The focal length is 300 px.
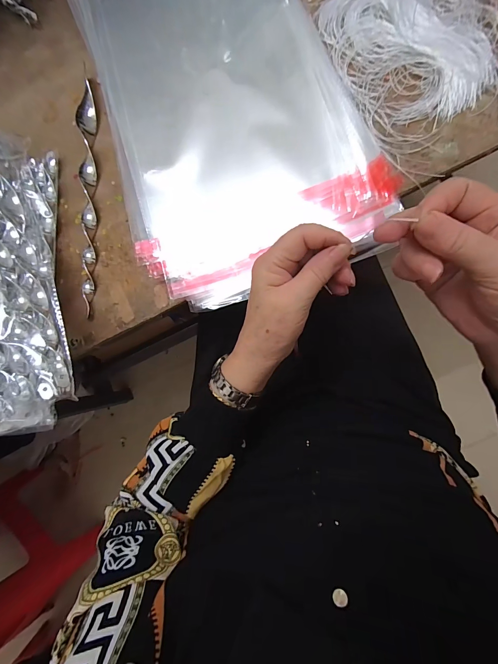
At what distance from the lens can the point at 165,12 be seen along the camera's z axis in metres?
0.36

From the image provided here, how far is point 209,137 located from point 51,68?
24.4 centimetres

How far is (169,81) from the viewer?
0.34 metres

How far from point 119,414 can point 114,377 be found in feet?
0.64

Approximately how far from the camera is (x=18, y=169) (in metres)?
0.32

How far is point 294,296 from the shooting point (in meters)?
0.23

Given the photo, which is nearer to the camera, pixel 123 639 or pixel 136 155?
pixel 123 639

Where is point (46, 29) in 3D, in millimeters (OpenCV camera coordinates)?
(-261, -388, 388)

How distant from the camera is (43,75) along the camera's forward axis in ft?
1.24

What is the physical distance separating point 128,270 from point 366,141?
276mm

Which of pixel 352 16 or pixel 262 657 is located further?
pixel 352 16

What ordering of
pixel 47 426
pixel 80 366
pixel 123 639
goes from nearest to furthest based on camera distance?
pixel 123 639
pixel 47 426
pixel 80 366

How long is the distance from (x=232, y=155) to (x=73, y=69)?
25.2 cm

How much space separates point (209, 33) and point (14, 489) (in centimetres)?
118.7

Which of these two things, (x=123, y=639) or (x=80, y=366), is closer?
(x=123, y=639)

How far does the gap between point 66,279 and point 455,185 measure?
0.37 meters

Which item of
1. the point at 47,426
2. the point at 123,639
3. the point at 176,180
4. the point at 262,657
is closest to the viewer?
the point at 262,657

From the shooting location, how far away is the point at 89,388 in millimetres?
910

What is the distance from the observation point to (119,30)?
13.90 inches

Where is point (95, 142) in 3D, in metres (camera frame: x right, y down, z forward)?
(-0.179, -0.221, 0.353)

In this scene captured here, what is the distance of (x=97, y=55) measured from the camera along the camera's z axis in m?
0.35

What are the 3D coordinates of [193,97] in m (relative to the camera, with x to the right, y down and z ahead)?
(-0.062, -0.259, 0.334)

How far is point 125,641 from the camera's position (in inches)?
7.40
